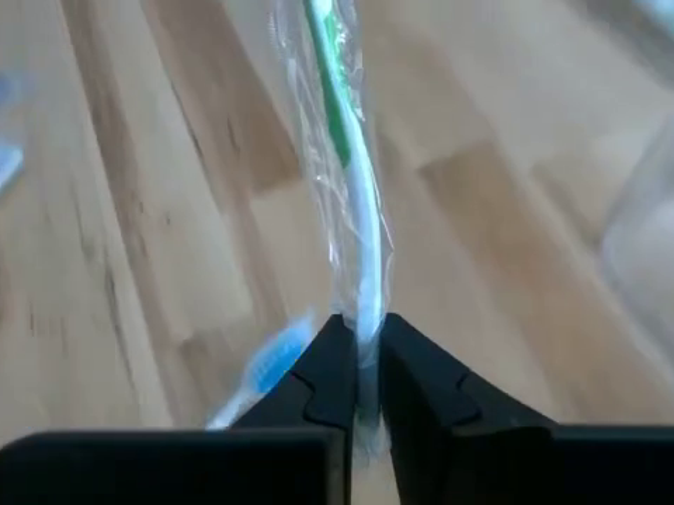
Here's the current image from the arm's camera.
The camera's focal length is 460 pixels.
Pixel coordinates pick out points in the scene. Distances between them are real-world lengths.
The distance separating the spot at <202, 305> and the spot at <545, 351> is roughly 13.2 cm.
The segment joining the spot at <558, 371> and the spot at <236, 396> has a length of 11.7 cm.
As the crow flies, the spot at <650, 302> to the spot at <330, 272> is 12.1 cm.
